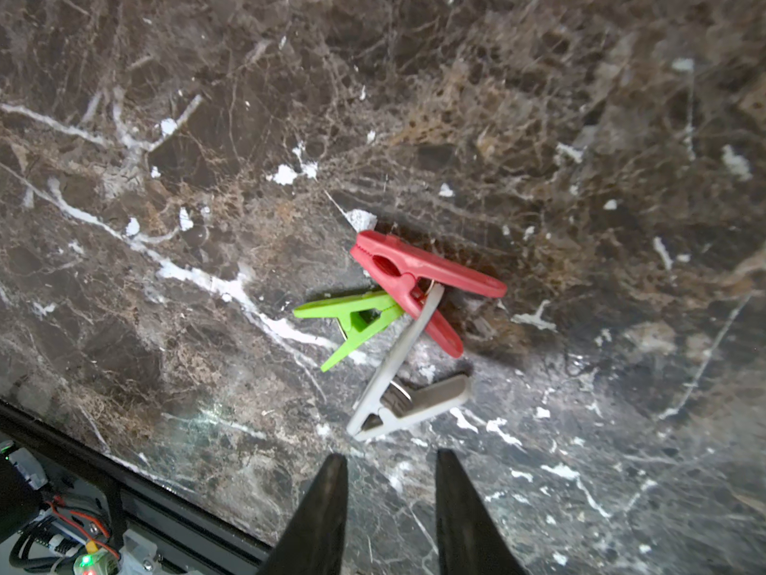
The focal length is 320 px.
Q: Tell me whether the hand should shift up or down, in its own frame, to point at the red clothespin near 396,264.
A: Up.
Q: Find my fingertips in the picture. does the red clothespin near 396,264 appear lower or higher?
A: Higher.
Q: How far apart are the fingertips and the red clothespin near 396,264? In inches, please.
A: Roughly 2.4 in.
